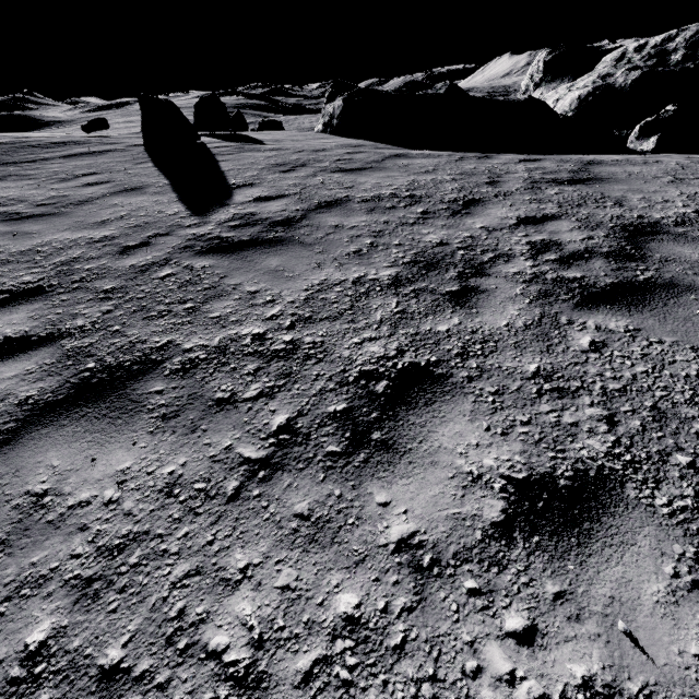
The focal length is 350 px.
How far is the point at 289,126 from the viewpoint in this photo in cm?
5822

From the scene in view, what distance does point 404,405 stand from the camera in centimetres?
224

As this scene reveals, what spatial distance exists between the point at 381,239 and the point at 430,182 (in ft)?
9.09

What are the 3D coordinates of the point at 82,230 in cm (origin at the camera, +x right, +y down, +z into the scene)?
(-387, -172, 506)

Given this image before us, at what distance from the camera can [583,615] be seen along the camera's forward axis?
1.35m

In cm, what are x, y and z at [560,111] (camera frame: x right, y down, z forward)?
(960, -1080, 1588)

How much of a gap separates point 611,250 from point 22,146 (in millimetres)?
16595

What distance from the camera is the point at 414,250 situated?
4.09 metres

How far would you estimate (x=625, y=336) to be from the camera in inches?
105

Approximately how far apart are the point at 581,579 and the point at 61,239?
6.48 metres

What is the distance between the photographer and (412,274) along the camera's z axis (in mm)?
3627

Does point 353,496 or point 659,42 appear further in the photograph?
point 659,42

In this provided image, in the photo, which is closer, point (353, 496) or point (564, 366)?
point (353, 496)

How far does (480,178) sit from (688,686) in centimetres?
694

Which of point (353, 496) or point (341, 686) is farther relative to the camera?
point (353, 496)

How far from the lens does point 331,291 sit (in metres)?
3.45

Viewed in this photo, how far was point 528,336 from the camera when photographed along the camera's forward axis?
2.72 meters

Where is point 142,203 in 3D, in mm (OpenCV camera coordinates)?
(-3528, -2485, 5957)

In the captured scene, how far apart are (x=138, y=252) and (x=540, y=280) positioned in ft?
15.2

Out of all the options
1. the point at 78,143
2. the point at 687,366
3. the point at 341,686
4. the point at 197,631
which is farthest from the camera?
the point at 78,143

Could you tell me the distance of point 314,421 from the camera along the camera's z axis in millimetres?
2176

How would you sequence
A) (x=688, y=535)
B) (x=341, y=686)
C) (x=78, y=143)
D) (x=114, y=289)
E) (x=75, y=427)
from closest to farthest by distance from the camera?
1. (x=341, y=686)
2. (x=688, y=535)
3. (x=75, y=427)
4. (x=114, y=289)
5. (x=78, y=143)

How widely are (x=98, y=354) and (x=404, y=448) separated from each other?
2.54m
